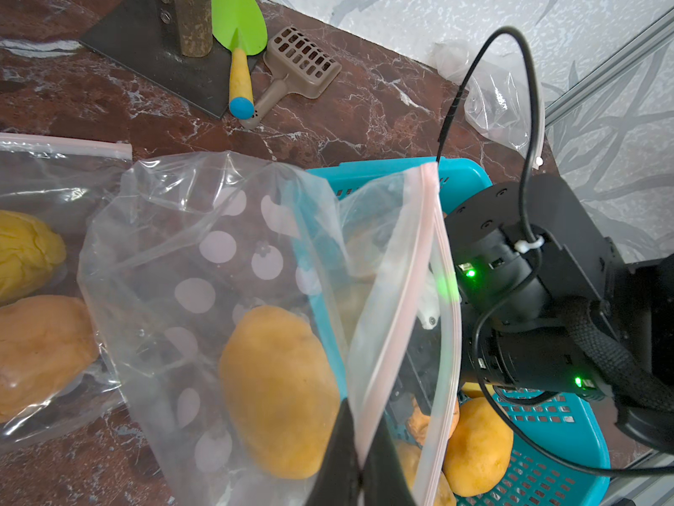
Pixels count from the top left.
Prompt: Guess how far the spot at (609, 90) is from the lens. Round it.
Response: 0.60 m

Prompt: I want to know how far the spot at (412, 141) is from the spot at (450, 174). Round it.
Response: 0.16 m

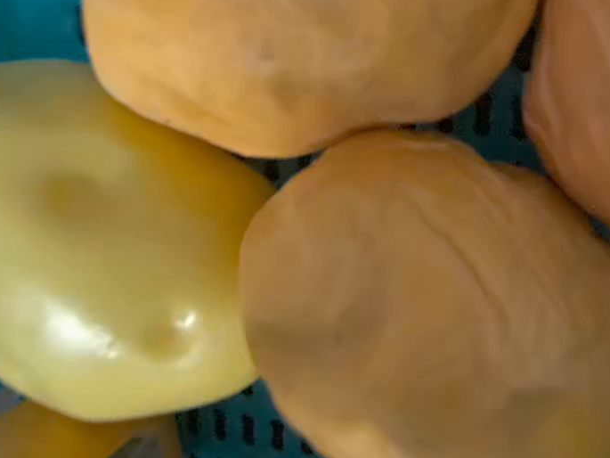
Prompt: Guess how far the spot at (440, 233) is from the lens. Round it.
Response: 0.09 m

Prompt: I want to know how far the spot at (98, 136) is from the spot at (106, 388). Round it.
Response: 0.05 m

